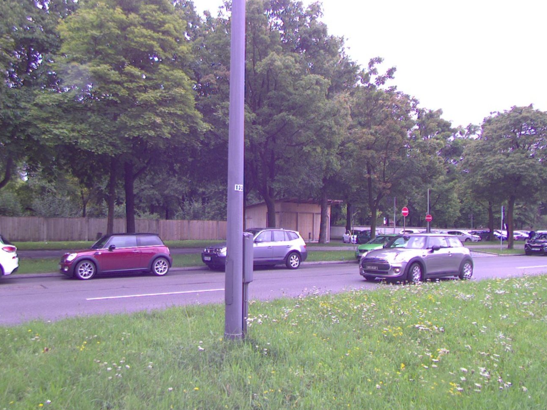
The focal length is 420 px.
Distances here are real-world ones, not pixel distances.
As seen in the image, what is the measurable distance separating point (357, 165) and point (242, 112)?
2201 centimetres

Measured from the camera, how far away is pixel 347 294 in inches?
288

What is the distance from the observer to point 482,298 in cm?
718

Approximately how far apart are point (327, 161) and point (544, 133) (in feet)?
67.9

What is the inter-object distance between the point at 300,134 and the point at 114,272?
967cm

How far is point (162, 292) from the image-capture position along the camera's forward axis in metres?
9.04

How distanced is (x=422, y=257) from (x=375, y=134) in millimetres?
14641

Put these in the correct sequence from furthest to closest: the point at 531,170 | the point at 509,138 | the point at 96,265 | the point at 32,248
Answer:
the point at 509,138 → the point at 531,170 → the point at 32,248 → the point at 96,265

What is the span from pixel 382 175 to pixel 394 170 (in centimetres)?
304

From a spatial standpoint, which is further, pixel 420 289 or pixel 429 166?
pixel 429 166

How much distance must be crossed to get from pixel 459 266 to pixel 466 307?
733cm

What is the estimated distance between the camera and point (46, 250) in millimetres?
18580

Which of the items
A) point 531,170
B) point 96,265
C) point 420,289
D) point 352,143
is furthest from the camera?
point 531,170

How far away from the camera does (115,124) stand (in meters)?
14.3

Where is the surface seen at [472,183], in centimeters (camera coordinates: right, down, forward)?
(1575, -165, 3572)

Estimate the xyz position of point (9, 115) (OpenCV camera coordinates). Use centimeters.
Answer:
(-1057, -346, 1584)

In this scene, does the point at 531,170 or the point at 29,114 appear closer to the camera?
the point at 29,114

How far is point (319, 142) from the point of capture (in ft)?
62.7

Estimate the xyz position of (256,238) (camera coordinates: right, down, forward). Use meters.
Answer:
(-0.68, 1.27, 16.25)

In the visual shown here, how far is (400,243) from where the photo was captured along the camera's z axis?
1305 cm

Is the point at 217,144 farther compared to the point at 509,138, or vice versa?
the point at 509,138

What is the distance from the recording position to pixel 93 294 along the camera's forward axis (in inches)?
347

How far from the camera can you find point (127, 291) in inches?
352
